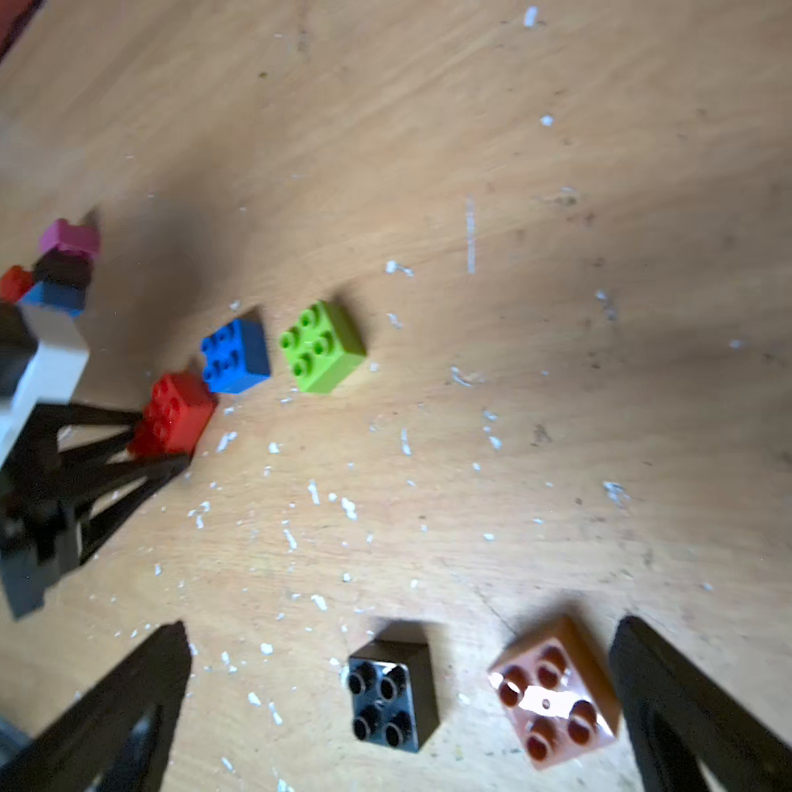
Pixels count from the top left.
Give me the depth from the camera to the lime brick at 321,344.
~21.3 centimeters.

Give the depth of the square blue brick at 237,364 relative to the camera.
~24.8 centimeters.

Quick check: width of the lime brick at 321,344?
~3.6 centimeters.

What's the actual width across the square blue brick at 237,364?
~3.7 centimeters.

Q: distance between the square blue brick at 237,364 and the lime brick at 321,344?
~6.3 centimeters.

